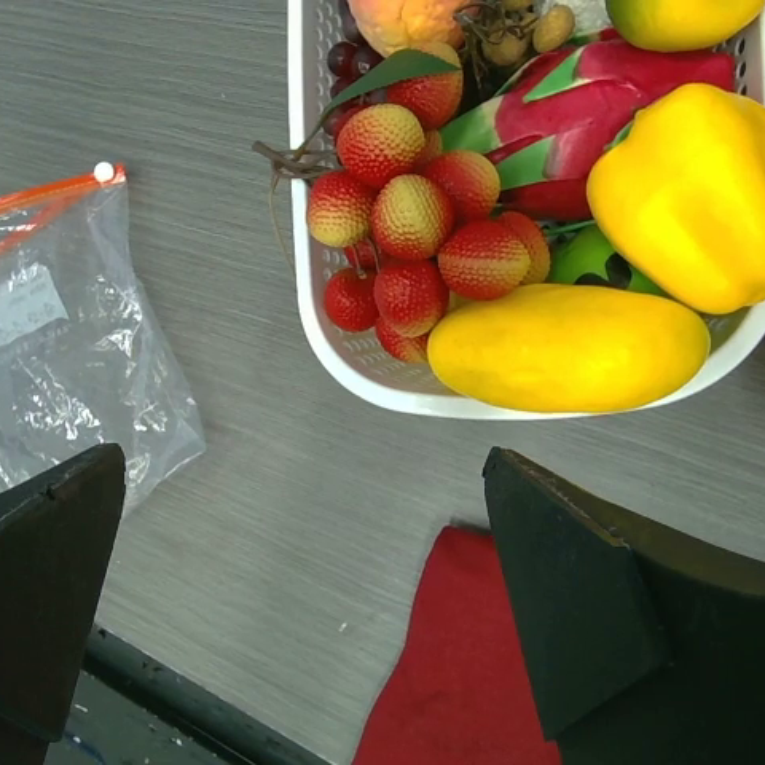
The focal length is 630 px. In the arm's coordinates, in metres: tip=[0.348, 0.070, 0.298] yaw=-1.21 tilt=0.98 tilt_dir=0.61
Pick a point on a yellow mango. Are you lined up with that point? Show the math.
Yellow mango: pixel (566, 349)
Going straight down, the gripper lands at: (455, 434)
Gap right in the picture ≈ 0.065 m
Gap up in the picture ≈ 0.039 m
Picture right, in the arm's axes = (cos(yaw), sin(yaw)) = (cos(-1.21), sin(-1.21)) = (0.353, -0.936)
Picture up, in the arm's axes = (-sin(yaw), cos(yaw)) = (0.936, 0.353)
Move = gap right × picture right + gap up × picture up = 0.065 × (0.353, -0.936) + 0.039 × (0.936, 0.353) = (0.059, -0.047) m
Goal = tip + move = (0.348, 0.070) + (0.059, -0.047) = (0.407, 0.023) m
Length of the move = √(0.059² + (-0.047)²) = 0.075 m
Lined up (within 0.02 m)? 0.075 ≥ 0.02, so no
